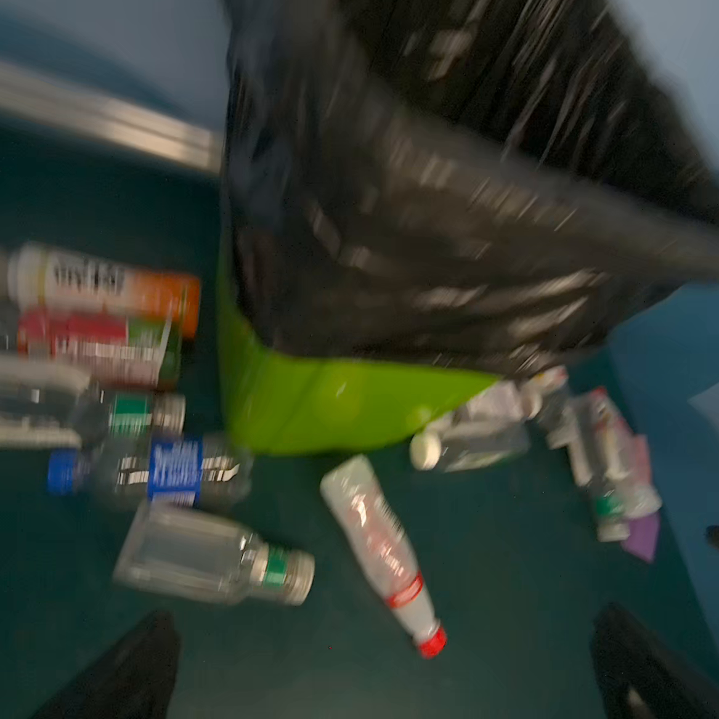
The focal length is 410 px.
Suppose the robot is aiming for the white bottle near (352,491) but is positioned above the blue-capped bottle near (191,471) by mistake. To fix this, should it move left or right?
right
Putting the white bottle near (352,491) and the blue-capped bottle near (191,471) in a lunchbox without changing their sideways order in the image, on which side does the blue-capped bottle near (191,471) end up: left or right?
left
